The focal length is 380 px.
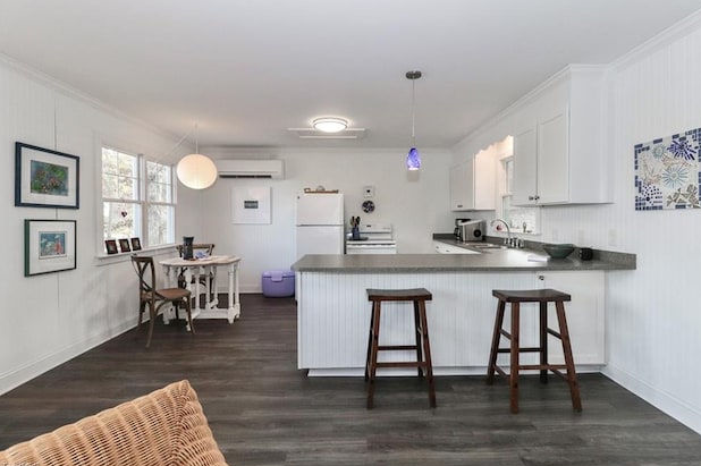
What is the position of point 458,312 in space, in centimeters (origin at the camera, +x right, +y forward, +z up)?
(83, 293, -61)

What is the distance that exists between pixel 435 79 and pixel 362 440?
2.69m

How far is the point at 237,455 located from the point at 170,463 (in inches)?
47.6

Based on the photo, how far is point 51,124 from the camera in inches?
126

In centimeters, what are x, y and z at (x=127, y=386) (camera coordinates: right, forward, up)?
(-163, 283, -112)

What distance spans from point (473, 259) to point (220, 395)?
7.17 feet

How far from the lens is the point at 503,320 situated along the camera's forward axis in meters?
2.86

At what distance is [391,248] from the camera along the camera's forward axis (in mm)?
5679

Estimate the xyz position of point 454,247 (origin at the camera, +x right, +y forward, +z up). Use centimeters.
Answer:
(138, 506, -20)

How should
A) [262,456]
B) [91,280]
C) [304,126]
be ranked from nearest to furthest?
[262,456] < [91,280] < [304,126]

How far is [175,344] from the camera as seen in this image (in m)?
3.80

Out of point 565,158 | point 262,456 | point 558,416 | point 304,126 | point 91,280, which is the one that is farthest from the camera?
point 304,126

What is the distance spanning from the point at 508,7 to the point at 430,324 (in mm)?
2129

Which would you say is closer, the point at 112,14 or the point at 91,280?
the point at 112,14

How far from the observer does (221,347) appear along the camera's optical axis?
12.0 feet

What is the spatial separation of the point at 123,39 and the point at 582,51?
10.1 ft

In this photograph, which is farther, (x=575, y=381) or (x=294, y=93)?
(x=294, y=93)

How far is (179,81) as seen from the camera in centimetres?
318

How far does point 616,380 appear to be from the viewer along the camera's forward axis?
2.82 m

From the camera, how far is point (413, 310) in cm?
292

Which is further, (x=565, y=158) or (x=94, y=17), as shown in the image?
(x=565, y=158)

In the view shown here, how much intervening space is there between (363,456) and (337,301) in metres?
1.15

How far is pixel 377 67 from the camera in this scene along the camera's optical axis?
9.44ft
